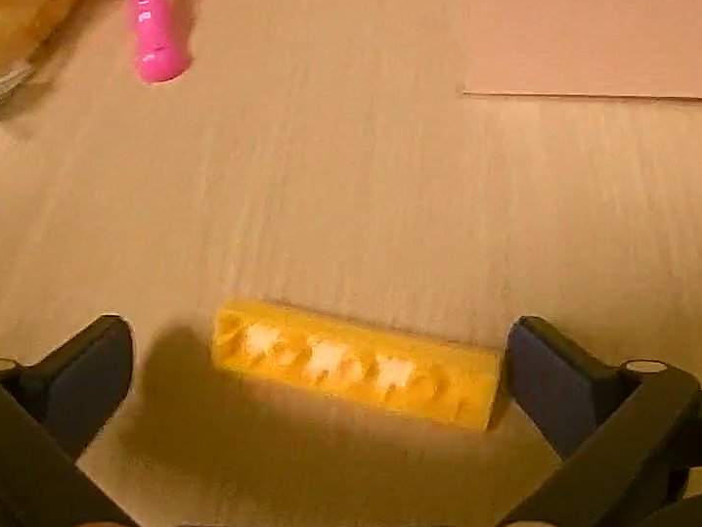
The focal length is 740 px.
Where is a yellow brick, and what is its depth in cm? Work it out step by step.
Location: (385, 371)
Edges: (347, 399), (363, 325)
Apparent size = sqrt((363 - 347)**2 + (399 - 325)**2) = 76 px
True size ~ 1.7 cm
Distance = focal length * true size / apparent size = 740 * 1.7 / 76 = 16.6 cm
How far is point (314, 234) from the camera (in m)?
0.198
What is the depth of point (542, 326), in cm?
12.5
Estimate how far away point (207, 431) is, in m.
0.161
